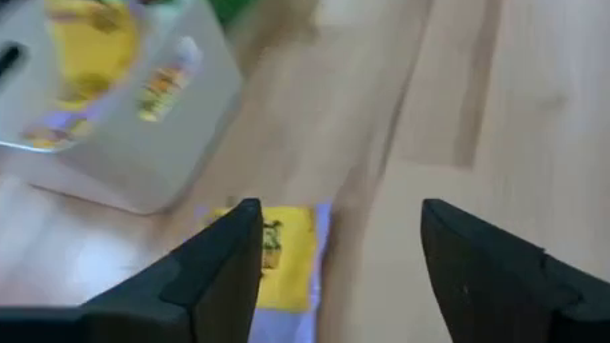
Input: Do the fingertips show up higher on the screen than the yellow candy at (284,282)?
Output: Yes.
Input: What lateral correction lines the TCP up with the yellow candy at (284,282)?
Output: Left by 2 centimeters.
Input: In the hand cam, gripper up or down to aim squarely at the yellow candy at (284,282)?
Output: Down.
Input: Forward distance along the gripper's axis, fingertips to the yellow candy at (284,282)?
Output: ~7 centimeters.
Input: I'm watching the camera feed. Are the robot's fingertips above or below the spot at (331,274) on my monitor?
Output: Above.
